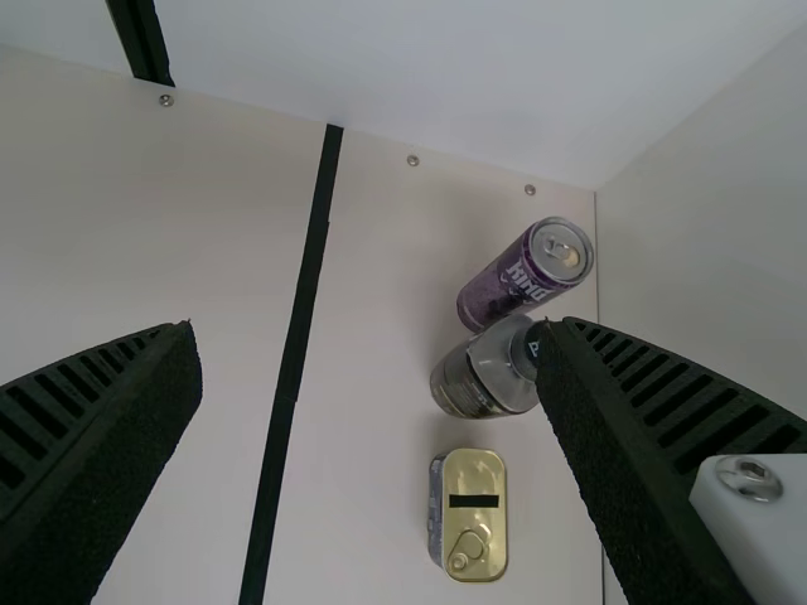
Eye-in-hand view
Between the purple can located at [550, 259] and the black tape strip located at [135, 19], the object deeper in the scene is the black tape strip.
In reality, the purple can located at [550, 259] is 5 cm wide.
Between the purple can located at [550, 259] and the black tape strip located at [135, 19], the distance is 41 cm.
